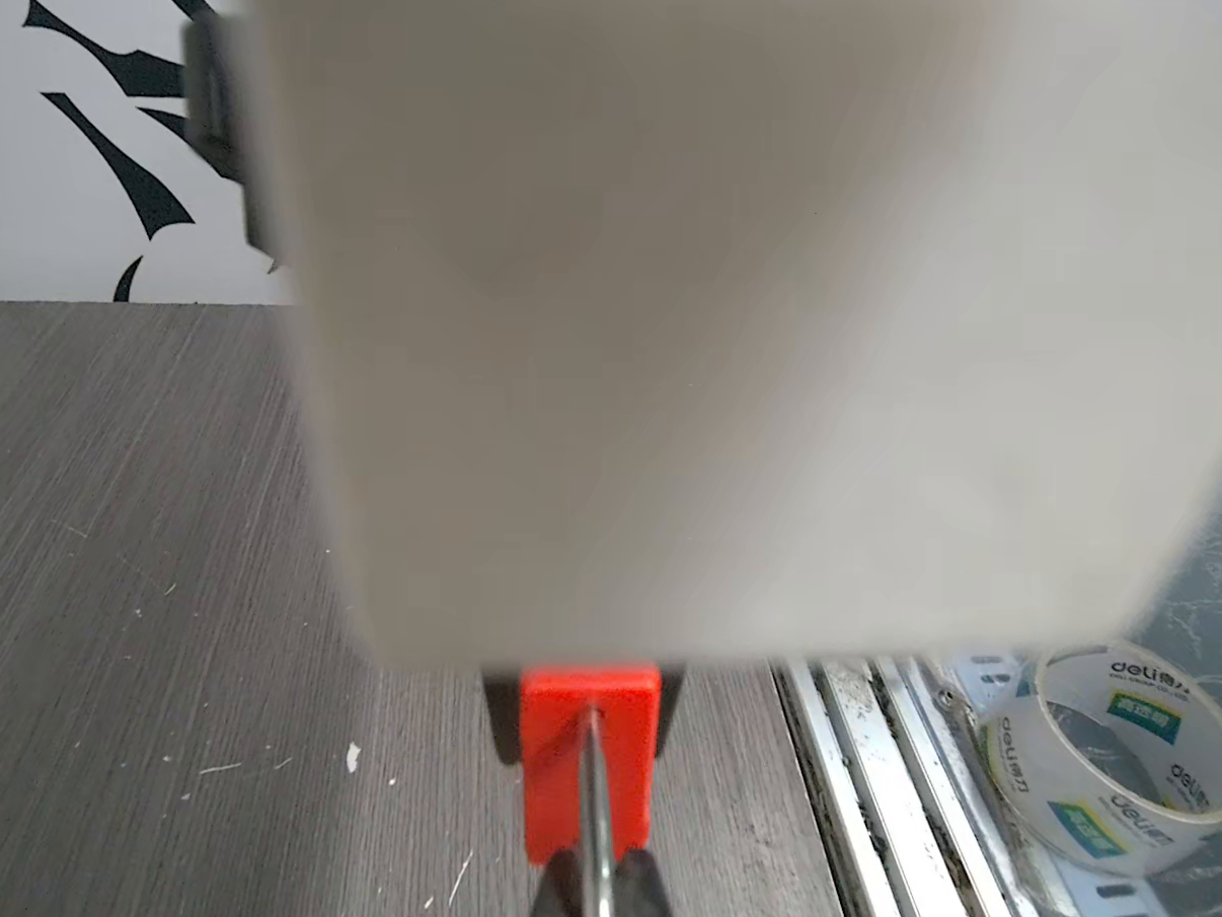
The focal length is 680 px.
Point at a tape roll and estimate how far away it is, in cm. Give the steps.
Pixel: (1127, 834)
Endpoints: (1031, 829), (1203, 690)
Size in pixels = sqrt((1203 - 1031)^2 + (829 - 690)^2) = 221 px
Actual size ≈ 9.8 cm
Distance = focal length * actual size / size in pixels = 680 * 9.8 / 221 = 30.2 cm
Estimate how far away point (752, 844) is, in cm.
30.0
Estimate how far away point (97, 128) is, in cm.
52.5
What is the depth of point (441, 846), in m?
0.287
